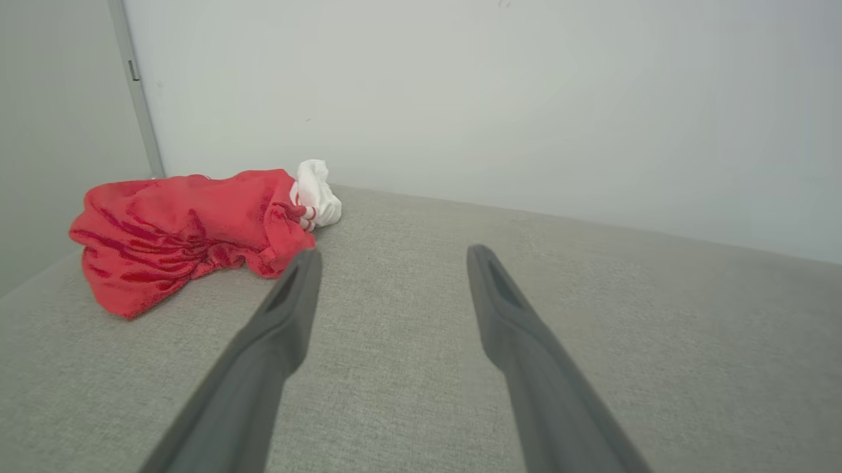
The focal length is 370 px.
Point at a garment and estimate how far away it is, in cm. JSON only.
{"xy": [171, 228], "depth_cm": 28.8}
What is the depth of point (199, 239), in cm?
29.9
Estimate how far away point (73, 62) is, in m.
0.567
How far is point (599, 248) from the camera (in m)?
0.406
